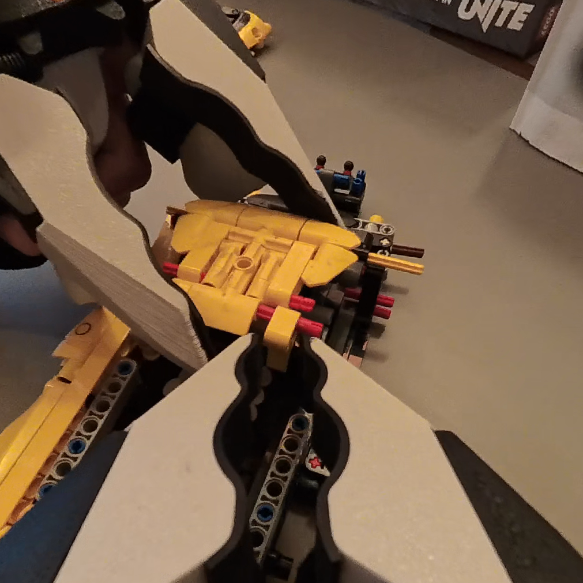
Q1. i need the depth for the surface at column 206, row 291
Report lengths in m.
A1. 0.155

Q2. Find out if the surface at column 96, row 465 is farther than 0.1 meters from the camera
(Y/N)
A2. N

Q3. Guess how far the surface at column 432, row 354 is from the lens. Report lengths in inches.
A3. 8.7

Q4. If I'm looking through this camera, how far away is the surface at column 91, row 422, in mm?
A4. 147

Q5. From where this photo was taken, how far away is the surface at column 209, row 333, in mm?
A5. 150

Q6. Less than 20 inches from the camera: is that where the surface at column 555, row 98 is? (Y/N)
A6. Y

